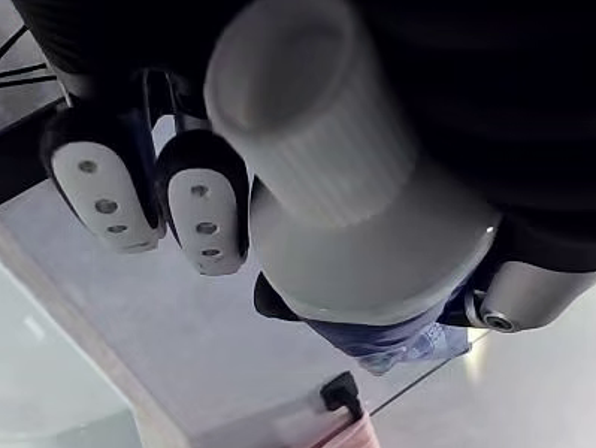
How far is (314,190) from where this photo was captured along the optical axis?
0.062 metres

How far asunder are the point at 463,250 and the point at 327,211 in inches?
0.82

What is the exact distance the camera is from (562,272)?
7.8cm

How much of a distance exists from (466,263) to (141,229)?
0.078 m

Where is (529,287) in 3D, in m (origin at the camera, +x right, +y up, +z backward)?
(0.045, -0.012, -0.085)

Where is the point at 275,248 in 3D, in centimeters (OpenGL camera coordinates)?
(-0.4, -0.5, -8.3)

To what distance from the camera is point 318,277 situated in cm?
7.8

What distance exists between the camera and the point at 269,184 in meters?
0.065

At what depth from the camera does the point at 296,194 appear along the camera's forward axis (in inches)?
2.52

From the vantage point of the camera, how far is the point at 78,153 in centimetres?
9.0

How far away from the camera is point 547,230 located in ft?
0.205

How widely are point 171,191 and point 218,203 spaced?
10 millimetres

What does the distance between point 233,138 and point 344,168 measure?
0.047 ft

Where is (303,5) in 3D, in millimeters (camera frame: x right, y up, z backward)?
(1, 24, -53)

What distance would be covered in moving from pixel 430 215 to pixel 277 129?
2.7 centimetres

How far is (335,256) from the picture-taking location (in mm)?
75

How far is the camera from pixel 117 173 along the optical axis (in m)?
0.095
